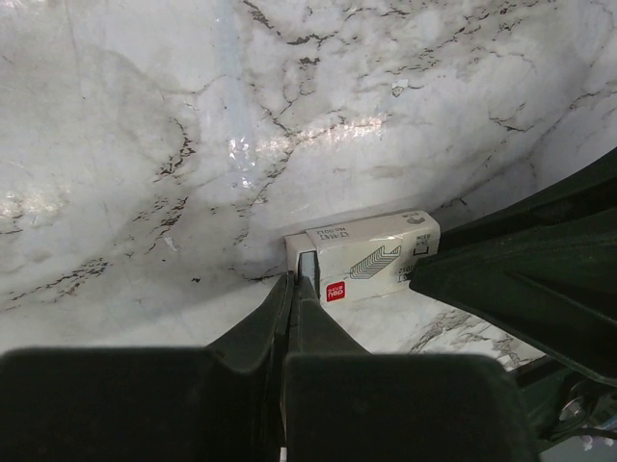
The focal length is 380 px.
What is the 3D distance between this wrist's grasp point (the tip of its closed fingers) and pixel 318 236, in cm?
2.1

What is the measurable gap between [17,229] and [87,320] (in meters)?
0.041

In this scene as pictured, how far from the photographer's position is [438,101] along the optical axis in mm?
150

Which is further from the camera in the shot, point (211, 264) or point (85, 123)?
point (211, 264)

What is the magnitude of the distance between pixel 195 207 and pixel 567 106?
17.7cm

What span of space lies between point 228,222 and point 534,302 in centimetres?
11.9

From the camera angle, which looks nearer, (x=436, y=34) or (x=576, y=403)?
(x=436, y=34)

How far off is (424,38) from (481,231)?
0.077 metres

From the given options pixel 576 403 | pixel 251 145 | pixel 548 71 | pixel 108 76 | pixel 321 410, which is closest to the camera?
pixel 321 410

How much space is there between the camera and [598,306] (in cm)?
13.0

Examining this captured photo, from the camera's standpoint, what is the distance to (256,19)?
0.373 ft

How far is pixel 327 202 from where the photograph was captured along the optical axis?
153 mm

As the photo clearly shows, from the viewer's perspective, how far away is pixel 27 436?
0.030m

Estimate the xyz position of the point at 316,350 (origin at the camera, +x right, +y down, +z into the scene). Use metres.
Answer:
(0.001, 0.024, 0.077)

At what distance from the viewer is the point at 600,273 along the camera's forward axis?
4.94 inches

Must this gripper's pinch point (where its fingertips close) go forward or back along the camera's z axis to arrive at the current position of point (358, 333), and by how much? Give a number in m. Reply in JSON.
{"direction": "forward", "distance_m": 0.049}

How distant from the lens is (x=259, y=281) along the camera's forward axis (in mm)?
159

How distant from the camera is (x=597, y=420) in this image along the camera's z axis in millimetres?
380

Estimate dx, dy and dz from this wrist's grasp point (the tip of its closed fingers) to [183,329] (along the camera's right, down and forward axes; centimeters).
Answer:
(-4.7, 2.0, 0.7)

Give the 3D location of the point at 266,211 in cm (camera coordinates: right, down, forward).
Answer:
(-1.7, -0.9, 14.5)

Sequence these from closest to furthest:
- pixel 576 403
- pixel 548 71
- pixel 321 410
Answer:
pixel 321 410 → pixel 548 71 → pixel 576 403

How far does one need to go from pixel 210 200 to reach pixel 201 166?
0.043ft

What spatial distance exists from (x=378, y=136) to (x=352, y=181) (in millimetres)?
20

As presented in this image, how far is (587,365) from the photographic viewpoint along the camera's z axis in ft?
0.448

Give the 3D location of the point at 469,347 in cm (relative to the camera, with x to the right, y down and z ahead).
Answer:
(10.4, 7.4, 24.6)

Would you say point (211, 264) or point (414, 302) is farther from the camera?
point (414, 302)

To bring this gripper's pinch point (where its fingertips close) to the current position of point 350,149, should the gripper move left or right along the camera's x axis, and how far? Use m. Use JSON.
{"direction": "right", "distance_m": 0.022}
